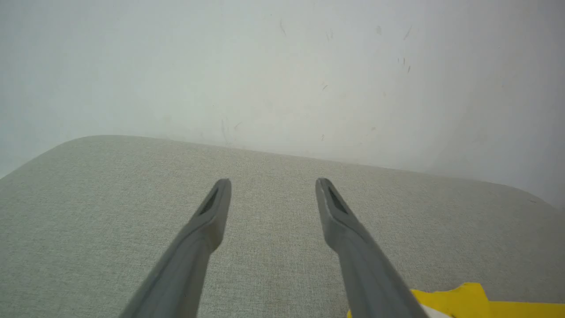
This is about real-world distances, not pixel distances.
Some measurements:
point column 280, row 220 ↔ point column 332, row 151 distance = 14.9 inches.
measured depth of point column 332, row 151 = 24.0 inches.
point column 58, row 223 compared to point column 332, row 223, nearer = Point column 332, row 223.
